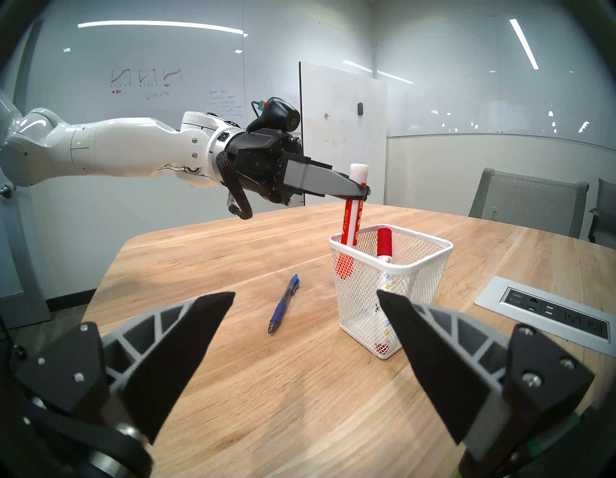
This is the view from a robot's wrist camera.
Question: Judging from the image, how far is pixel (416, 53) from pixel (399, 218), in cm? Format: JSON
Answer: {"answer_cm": 258.0}

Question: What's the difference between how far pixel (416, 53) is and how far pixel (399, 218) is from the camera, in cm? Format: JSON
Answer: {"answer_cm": 146.9}

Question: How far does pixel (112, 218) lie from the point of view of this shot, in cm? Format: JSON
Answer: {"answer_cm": 155.6}

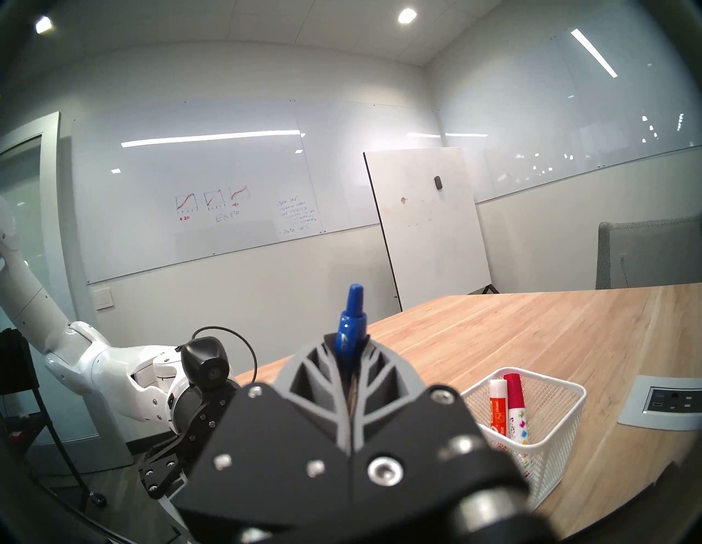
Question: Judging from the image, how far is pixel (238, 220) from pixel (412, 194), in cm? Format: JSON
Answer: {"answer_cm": 145.7}

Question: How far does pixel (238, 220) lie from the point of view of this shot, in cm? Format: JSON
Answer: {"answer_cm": 191.4}

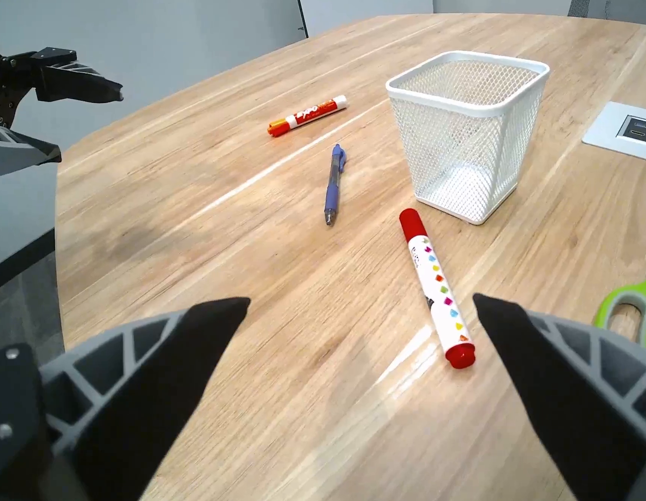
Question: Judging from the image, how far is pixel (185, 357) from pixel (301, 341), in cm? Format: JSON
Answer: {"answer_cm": 16.4}

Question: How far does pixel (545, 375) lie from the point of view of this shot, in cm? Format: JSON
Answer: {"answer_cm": 7.4}

